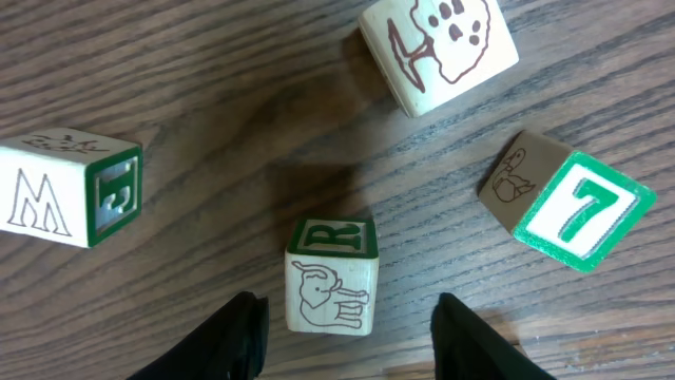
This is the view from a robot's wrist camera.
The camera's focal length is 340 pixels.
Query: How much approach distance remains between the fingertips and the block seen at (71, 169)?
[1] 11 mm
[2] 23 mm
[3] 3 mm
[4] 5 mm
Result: 2
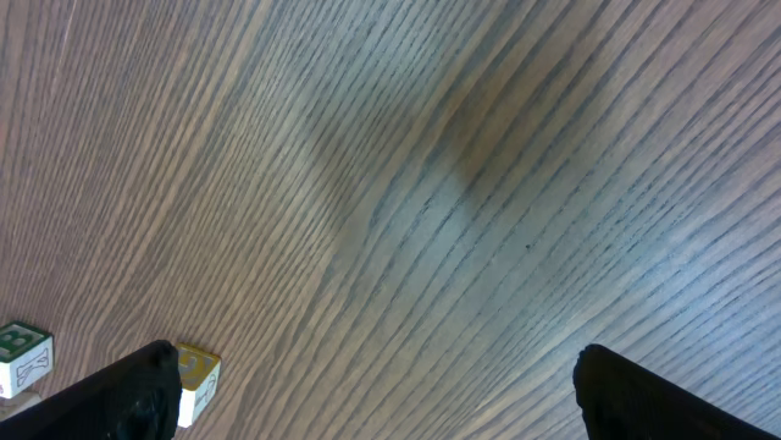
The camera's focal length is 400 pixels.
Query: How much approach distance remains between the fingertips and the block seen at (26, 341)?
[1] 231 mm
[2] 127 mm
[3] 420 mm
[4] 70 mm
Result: 2
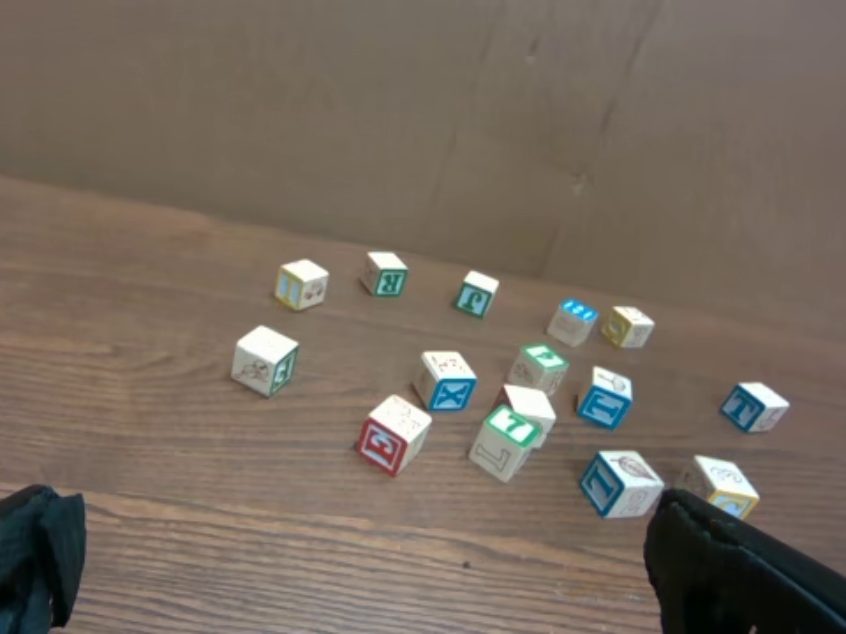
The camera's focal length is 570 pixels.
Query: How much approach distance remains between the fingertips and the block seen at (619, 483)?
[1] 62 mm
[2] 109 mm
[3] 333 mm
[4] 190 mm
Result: 4
